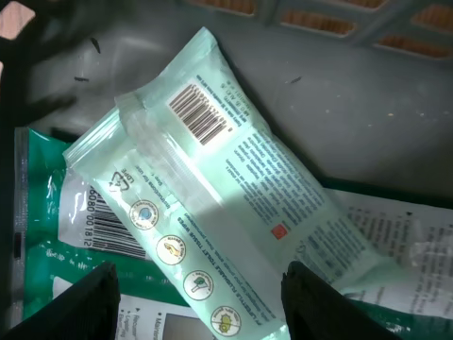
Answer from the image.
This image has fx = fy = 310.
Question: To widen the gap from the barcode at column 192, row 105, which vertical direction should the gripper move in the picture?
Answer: down

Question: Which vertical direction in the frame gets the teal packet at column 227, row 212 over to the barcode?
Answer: up

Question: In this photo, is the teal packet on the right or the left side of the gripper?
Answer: right

